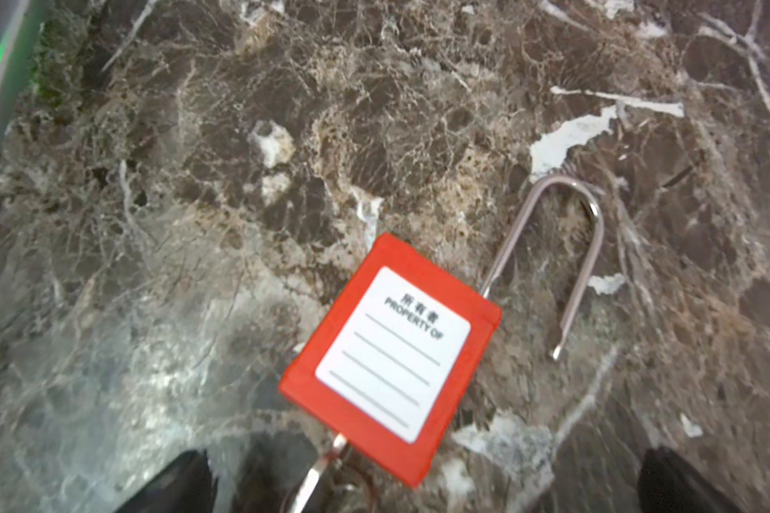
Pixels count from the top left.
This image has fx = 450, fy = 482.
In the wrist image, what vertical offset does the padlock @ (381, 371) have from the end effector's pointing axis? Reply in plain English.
0.9 cm up.
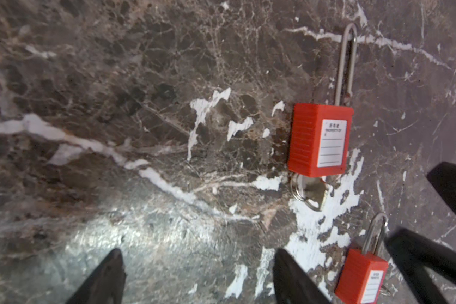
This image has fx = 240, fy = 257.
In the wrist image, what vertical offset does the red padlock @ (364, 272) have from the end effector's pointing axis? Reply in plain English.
11.9 cm down.
